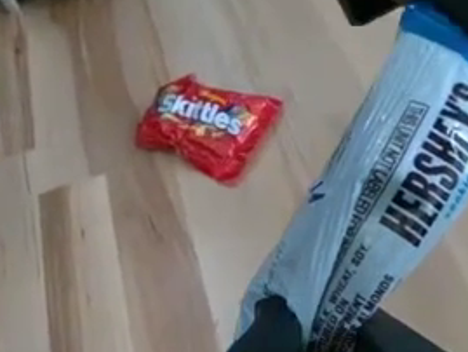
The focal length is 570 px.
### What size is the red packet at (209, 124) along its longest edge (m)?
0.076 m.

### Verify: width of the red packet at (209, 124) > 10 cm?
Nope.

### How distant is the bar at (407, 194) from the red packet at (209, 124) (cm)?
27.1 cm.

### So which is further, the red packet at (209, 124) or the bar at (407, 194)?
The red packet.

